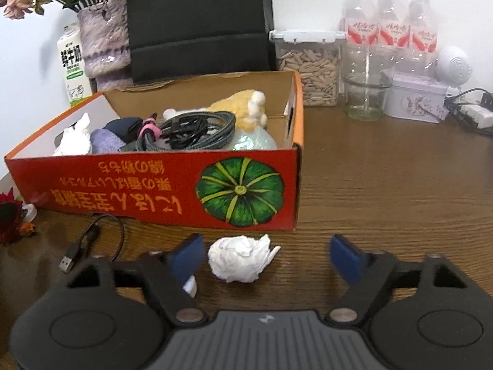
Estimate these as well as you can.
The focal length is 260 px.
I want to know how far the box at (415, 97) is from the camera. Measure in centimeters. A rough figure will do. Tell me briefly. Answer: 35 cm from the camera.
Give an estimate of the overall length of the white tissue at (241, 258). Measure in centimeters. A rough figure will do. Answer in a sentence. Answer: I'd guess 4 cm.
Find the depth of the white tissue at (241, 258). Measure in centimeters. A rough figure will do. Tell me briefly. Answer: 15 cm from the camera.
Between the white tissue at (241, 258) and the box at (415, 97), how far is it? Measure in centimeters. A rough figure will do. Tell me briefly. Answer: Just about 36 cm.
